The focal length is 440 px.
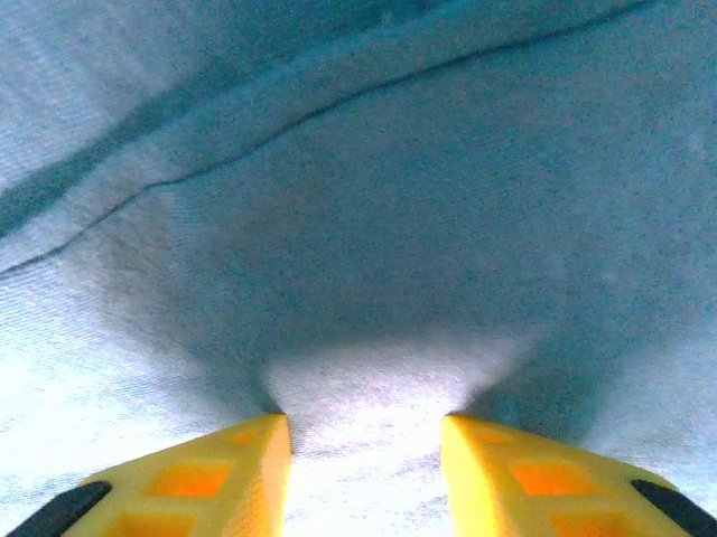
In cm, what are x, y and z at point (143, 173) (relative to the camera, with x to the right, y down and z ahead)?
(-3.0, -1.4, 6.0)

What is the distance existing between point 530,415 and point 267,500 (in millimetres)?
54

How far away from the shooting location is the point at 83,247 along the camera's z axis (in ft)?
0.224

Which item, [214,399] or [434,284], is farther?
[214,399]

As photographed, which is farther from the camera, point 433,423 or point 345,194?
point 433,423

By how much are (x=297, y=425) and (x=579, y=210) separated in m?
0.071

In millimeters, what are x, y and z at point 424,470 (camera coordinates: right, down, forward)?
(15, 48, 106)

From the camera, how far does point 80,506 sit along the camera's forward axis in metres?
0.058

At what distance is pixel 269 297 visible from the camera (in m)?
0.073

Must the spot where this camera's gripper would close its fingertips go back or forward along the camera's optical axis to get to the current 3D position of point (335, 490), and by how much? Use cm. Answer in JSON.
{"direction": "forward", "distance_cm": 2.2}

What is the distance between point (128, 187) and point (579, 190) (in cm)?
6.3

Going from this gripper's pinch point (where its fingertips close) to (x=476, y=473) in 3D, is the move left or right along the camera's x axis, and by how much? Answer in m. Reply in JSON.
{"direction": "right", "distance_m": 0.017}

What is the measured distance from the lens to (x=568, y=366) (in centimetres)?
8.1

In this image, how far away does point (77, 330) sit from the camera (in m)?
0.081

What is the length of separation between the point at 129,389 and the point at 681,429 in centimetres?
11.7

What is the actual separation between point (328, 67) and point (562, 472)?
0.228ft

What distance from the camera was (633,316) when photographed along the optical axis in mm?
73

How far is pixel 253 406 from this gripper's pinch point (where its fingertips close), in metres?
0.025

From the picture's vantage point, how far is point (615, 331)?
0.247 ft

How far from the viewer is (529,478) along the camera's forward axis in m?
0.071

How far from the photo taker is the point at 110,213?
2.52 inches

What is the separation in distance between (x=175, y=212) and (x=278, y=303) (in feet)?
0.072

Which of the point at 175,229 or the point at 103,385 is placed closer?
the point at 175,229

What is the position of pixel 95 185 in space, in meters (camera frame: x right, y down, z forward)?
(-0.037, -0.012, 0.061)

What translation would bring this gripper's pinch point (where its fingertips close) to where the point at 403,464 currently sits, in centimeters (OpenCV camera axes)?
(0.9, 1.2, 1.2)
